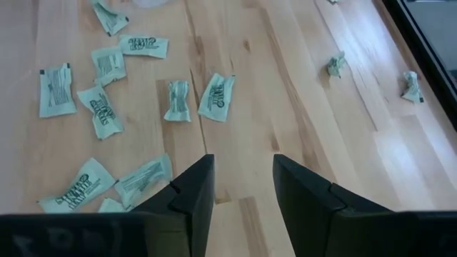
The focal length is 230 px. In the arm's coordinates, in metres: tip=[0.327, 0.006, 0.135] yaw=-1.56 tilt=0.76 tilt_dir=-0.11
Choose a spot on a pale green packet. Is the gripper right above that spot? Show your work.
Pale green packet: pixel (58, 106)
Spot straight below the gripper: (221, 198)
Offset right in the picture ≈ -0.179 m
Offset up in the picture ≈ 0.090 m
Picture right, in the arm's axes = (cos(yaw), sin(yaw)) = (cos(-1.56), sin(-1.56)) = (0.011, -1.000)
Picture up, in the arm's axes = (-sin(yaw), cos(yaw)) = (1.000, 0.011)
Move = offset right × picture right + offset up × picture up = -0.179 × (0.011, -1.000) + 0.090 × (1.000, 0.011) = (0.088, 0.180) m
Target = tip + move = (0.327, 0.006) + (0.088, 0.180) = (0.415, 0.186) m
Length of the move = √(0.088² + 0.180²) = 0.200 m
Lined up (within 0.02 m)? 0.200 ≥ 0.02, so no
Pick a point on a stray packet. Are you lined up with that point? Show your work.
Stray packet: pixel (137, 45)
Spot straight below the gripper: (221, 198)
Offset right in the picture ≈ -0.109 m
Offset up in the picture ≈ 0.179 m
Picture right, in the arm's axes = (cos(yaw), sin(yaw)) = (cos(-1.56), sin(-1.56)) = (0.011, -1.000)
Picture up, in the arm's axes = (-sin(yaw), cos(yaw)) = (1.000, 0.011)
Move = offset right × picture right + offset up × picture up = -0.109 × (0.011, -1.000) + 0.179 × (1.000, 0.011) = (0.178, 0.111) m
Target = tip + move = (0.327, 0.006) + (0.178, 0.111) = (0.505, 0.117) m
Length of the move = √(0.178² + 0.111²) = 0.210 m
Lined up (within 0.02 m)? 0.210 ≥ 0.02, so no
